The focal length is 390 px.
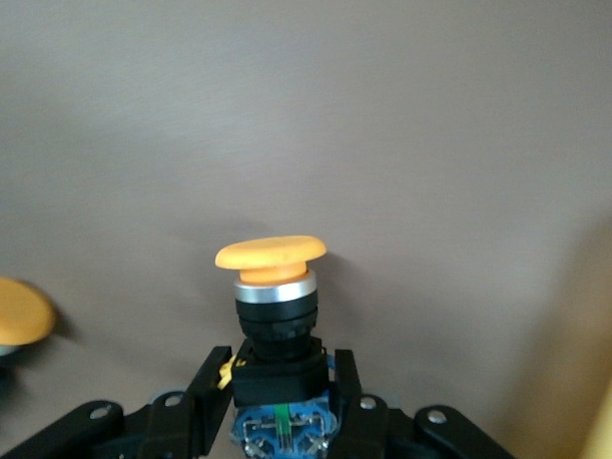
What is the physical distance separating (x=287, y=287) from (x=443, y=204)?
0.285 ft

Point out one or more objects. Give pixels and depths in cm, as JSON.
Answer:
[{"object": "yellow button", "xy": [272, 303], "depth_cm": 12.6}]

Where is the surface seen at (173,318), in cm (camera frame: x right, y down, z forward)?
(-6.1, 4.1, 17.8)

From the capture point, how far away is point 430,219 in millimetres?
173

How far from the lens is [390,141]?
0.566 feet

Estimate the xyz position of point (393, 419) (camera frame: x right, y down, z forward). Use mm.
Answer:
(26, 56, 114)

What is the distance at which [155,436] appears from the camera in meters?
0.099

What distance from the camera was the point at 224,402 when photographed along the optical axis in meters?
0.148

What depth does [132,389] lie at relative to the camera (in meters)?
0.180

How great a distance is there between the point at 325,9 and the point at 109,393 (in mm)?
202

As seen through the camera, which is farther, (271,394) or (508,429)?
(508,429)

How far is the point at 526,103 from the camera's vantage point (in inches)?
6.67

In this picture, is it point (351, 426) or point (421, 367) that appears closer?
point (351, 426)

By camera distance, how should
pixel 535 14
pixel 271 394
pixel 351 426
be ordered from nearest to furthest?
pixel 351 426 < pixel 271 394 < pixel 535 14

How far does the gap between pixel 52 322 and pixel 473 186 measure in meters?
0.198

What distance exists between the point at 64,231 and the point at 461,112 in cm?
18.9

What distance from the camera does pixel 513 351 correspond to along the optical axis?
6.76 inches

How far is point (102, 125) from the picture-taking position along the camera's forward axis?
17.8 centimetres
